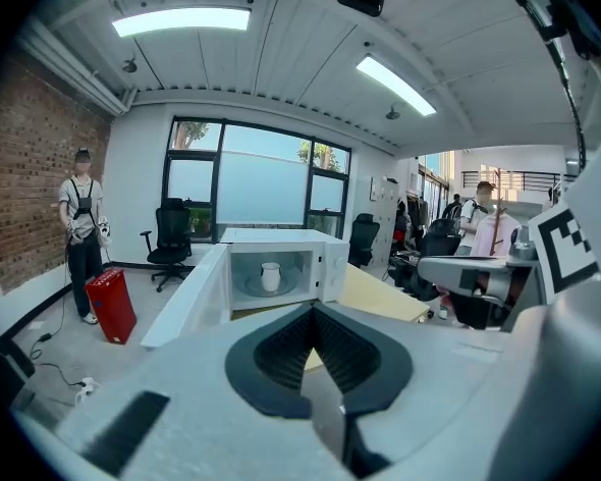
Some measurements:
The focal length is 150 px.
round turntable plate position in the image: <269, 291>
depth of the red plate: Not visible
